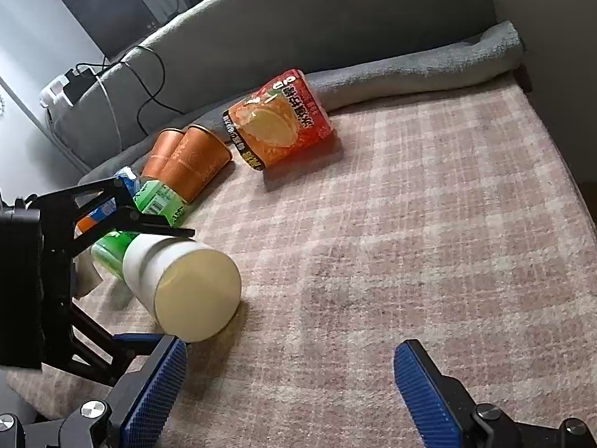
| camera depth of the plain white cup @ (190, 285) | 9.0 in. |
| breadth of the plain white cup @ (190, 285) | 2.5 in. |
